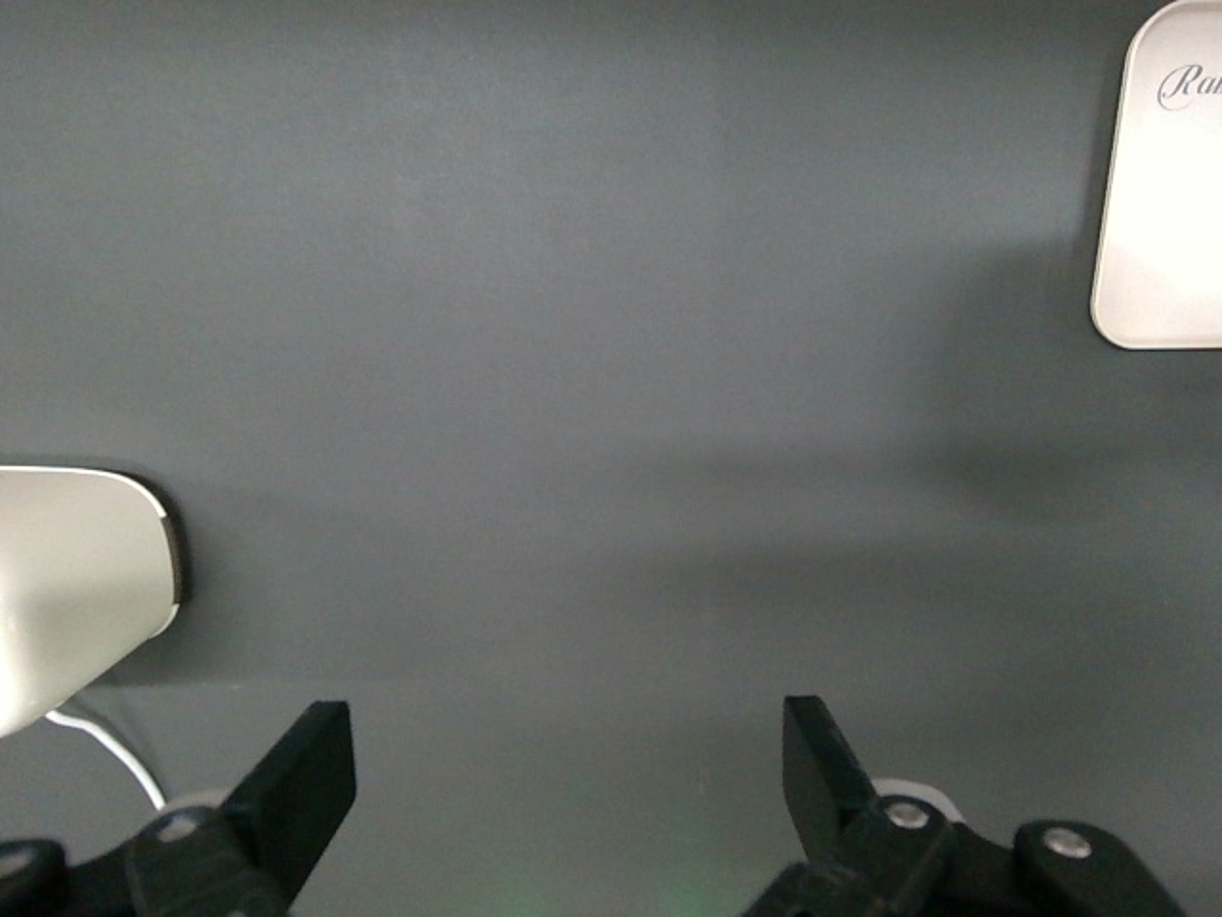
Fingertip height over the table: 39cm
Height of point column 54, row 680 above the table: 13cm
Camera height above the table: 53cm
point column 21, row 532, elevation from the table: 11cm
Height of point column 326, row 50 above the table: 0cm
